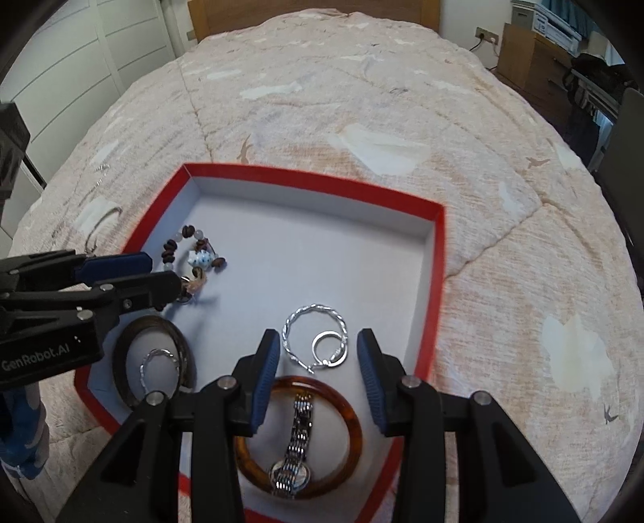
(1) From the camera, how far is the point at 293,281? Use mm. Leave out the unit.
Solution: 159
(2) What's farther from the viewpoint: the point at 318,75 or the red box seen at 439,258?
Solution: point at 318,75
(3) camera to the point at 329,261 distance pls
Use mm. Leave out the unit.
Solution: 163
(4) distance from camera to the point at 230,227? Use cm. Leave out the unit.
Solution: 18.0
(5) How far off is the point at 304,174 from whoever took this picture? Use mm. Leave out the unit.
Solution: 154
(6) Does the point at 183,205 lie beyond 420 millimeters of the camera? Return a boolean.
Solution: false
